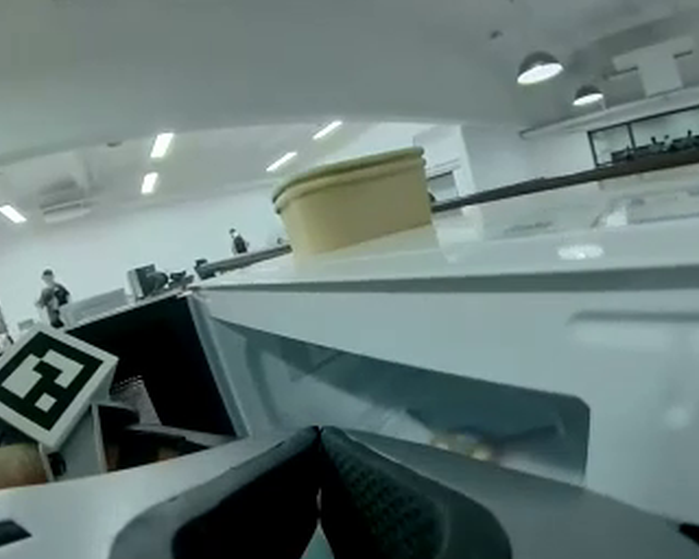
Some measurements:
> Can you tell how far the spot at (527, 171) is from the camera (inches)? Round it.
225 inches
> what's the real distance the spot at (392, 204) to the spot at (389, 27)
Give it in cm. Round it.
385 centimetres
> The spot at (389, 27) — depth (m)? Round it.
3.00 metres
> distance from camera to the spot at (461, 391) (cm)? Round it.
36 centimetres
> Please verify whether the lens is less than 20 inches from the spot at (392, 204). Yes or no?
Yes
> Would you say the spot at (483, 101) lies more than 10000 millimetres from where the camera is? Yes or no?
No
